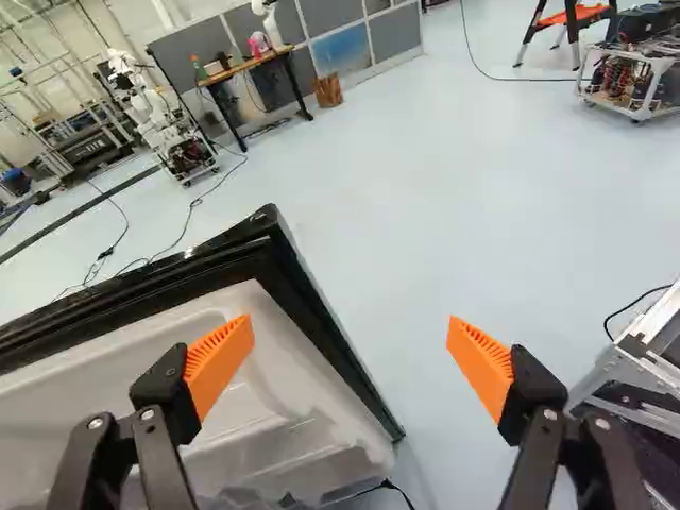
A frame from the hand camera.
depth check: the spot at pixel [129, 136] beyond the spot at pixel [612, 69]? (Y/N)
Y.
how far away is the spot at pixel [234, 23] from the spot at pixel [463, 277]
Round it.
351 cm.
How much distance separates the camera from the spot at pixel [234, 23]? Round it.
264 cm.
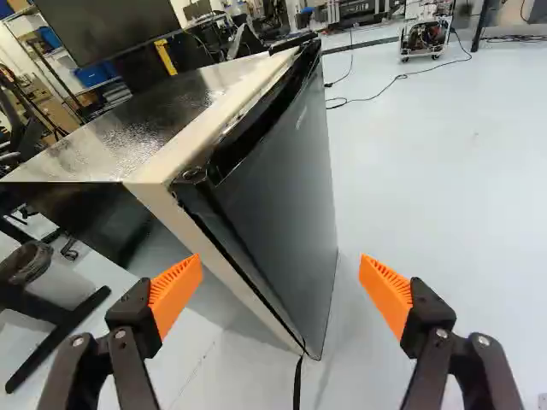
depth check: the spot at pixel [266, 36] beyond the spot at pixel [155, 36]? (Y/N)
Y.
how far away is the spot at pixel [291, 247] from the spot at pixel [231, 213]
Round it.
18 cm.
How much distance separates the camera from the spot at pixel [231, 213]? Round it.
18 cm.
